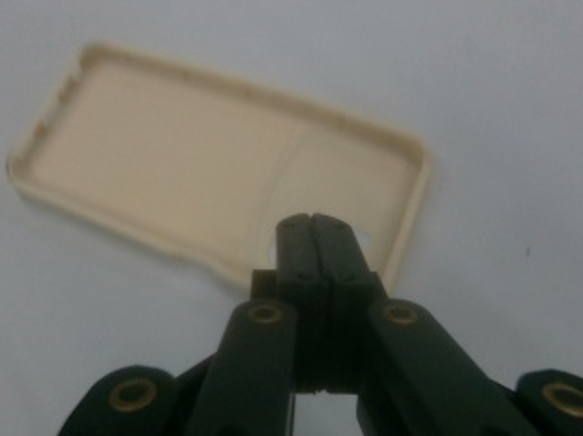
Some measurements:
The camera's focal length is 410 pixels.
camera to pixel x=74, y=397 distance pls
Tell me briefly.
I'd say 14.8cm.
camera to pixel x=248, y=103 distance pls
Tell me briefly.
I'd say 18.2cm.
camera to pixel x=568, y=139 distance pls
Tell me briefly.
I'd say 17.0cm.
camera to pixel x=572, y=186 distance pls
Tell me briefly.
I'd say 16.3cm.
